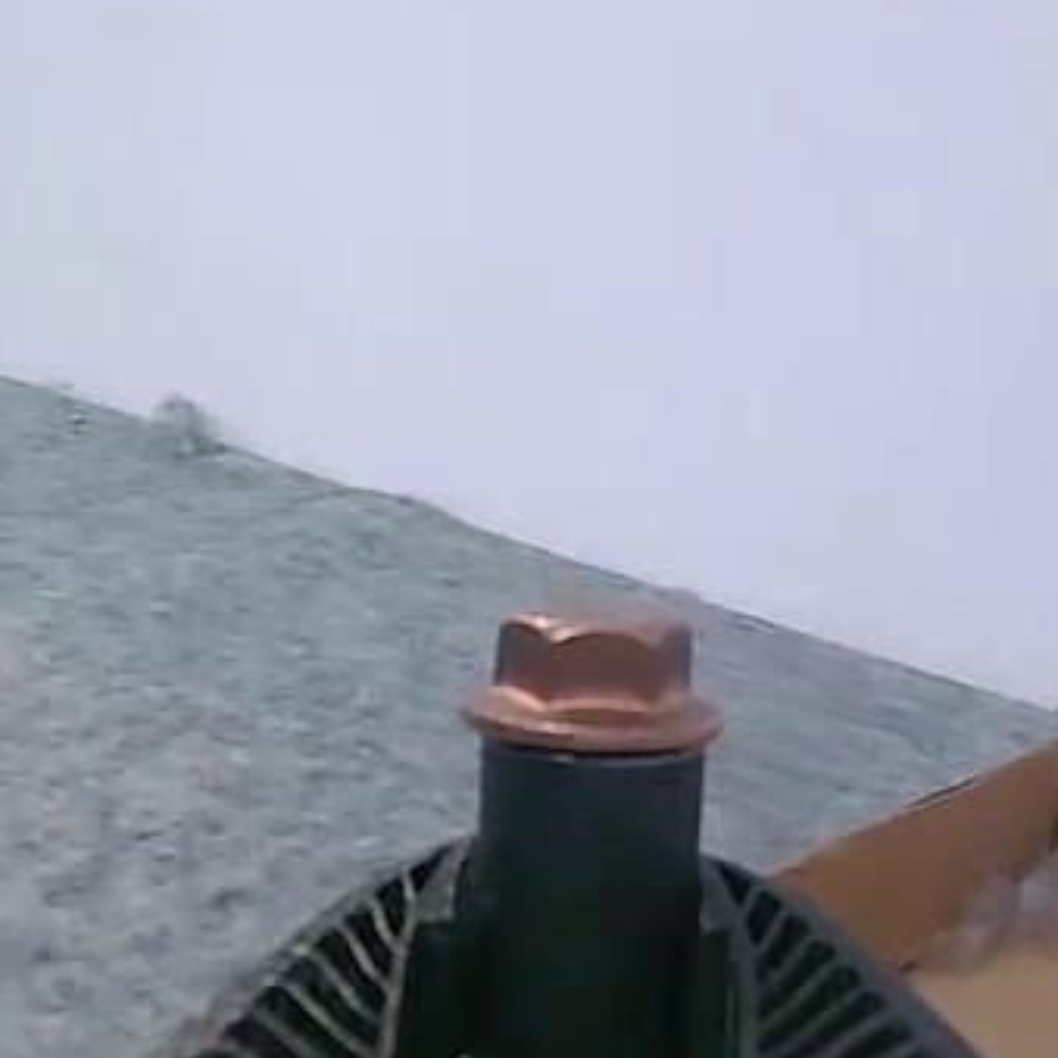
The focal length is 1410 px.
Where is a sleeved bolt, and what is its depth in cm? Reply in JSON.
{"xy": [591, 678], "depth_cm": 11.5}
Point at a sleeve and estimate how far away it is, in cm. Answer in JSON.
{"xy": [578, 912], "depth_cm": 11.6}
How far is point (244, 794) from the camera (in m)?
0.38
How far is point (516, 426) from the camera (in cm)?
56.8
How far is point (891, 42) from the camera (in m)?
0.46
